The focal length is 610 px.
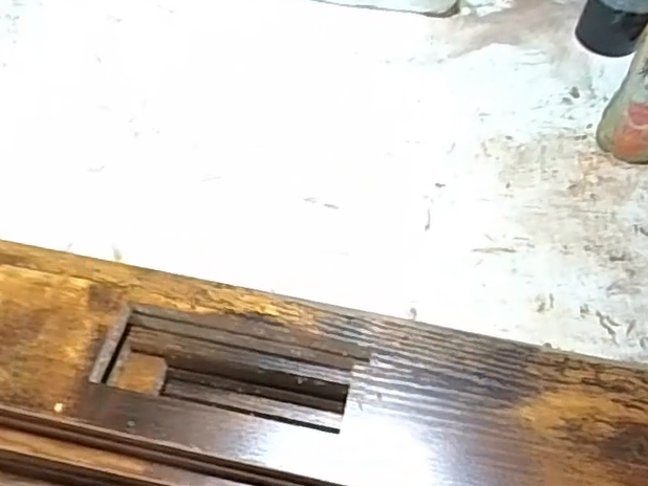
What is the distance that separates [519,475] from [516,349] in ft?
0.20

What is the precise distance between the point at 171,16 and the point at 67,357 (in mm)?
596

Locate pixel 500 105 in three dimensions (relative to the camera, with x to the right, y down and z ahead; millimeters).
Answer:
(202, -158, 698)

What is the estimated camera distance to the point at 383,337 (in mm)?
302

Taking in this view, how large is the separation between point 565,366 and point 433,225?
31.9 cm

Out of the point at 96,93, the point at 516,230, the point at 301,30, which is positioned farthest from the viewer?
the point at 301,30

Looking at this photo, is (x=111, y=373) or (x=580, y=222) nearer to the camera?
(x=111, y=373)

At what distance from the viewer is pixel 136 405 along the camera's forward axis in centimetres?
28.4

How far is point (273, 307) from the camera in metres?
0.31

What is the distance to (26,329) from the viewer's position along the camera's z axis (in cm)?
30.3

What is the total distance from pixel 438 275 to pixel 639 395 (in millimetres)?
295

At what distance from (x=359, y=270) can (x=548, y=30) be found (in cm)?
44.0

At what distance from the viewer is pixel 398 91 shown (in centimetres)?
70.5

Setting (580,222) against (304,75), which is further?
(304,75)

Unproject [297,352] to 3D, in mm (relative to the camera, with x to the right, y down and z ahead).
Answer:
(-14, 57, 316)

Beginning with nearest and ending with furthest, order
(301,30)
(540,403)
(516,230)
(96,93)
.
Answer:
(540,403) → (516,230) → (96,93) → (301,30)

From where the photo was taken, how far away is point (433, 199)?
0.62 m

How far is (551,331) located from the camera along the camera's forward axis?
1.750 feet

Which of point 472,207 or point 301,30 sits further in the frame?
point 301,30

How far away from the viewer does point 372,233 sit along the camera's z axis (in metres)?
0.60

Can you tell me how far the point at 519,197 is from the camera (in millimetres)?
623

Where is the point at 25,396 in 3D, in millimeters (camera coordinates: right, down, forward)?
(-136, 70, 283)

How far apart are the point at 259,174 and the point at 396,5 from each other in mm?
317
